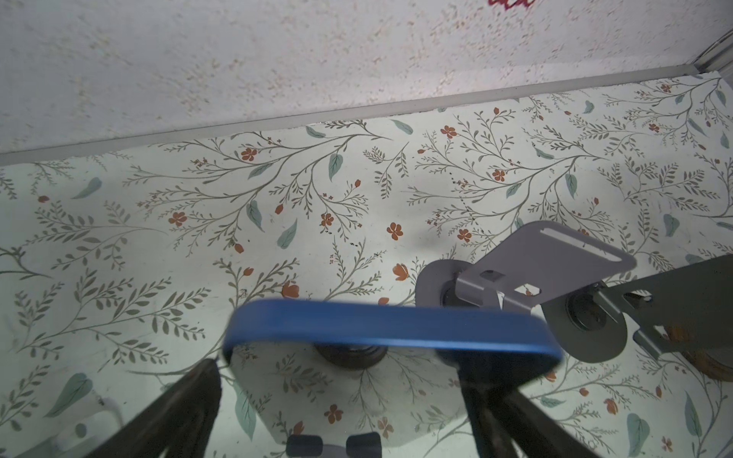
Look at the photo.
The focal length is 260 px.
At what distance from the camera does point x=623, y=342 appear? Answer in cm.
Around 23 centimeters
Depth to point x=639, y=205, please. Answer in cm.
Around 28 centimeters
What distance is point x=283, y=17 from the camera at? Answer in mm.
Around 222 millimeters
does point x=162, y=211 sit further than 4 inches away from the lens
Yes
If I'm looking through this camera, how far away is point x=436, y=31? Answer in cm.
Around 27 centimeters
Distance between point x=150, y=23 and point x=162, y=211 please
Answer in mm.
Around 143 millimeters
